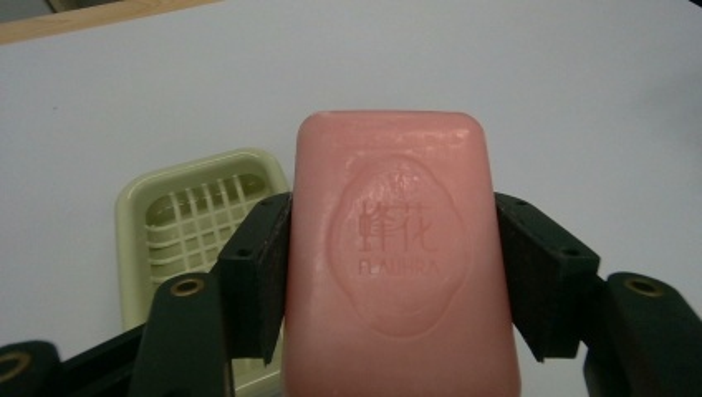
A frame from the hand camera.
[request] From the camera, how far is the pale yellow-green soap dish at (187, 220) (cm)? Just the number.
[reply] 19.2
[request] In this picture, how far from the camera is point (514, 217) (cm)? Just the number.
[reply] 8.3
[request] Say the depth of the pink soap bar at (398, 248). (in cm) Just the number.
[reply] 8.0
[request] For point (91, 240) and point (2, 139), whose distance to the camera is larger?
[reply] point (2, 139)
